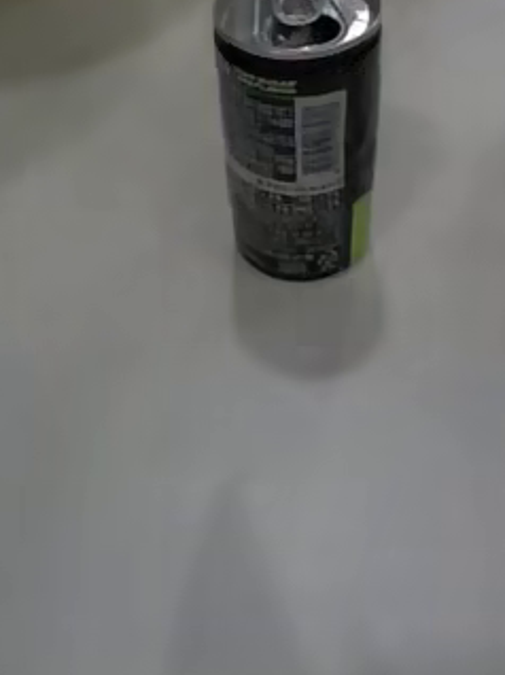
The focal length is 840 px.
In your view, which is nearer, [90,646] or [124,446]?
[90,646]

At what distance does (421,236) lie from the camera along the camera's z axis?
1.052 feet

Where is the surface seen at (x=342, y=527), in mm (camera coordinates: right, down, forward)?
(27, 55, 255)

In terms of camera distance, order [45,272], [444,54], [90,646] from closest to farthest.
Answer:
[90,646] → [45,272] → [444,54]

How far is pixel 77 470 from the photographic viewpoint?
0.889 feet

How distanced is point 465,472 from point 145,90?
230 mm

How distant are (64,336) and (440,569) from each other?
14.8 centimetres

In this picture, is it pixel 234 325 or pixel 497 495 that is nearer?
pixel 497 495

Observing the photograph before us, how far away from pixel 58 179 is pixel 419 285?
6.24 inches

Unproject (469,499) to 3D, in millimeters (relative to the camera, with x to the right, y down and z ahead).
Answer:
(65, 48, 258)

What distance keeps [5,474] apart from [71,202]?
0.395 feet

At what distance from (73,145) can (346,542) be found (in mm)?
211

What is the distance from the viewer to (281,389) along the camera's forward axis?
0.284 m

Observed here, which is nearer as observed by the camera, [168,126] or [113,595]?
[113,595]

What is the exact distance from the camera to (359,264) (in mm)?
313

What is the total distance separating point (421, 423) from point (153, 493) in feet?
0.286

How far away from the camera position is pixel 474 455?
26.6cm

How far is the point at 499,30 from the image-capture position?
0.396m

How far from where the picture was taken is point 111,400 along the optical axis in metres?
0.285

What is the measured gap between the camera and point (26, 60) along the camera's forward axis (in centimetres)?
40.4

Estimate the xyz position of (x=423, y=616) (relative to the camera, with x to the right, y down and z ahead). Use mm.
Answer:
(47, 75, 240)

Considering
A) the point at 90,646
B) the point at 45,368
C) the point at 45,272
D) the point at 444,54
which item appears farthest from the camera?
the point at 444,54

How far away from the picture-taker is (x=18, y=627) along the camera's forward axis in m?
0.245
